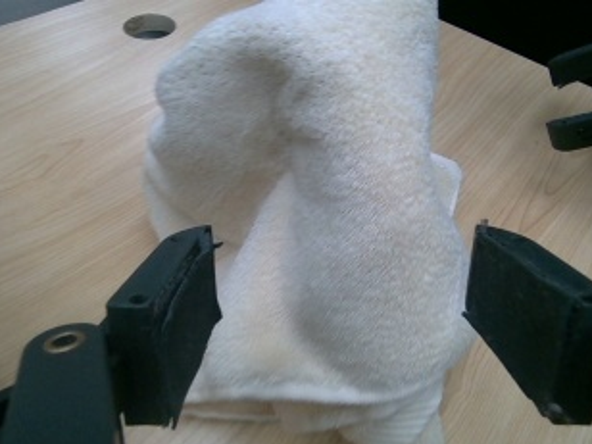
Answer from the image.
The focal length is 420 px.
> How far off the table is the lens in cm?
21.2 cm
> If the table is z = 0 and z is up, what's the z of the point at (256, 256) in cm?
6.8 cm
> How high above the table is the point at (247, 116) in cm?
10.9 cm
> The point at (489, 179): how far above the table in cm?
0.0 cm
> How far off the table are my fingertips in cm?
11.8 cm
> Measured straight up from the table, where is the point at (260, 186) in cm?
7.8 cm
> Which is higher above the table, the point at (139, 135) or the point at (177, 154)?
the point at (177, 154)
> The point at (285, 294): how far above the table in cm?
6.8 cm
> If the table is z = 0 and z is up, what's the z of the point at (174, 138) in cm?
9.2 cm
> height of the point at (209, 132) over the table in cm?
9.9 cm
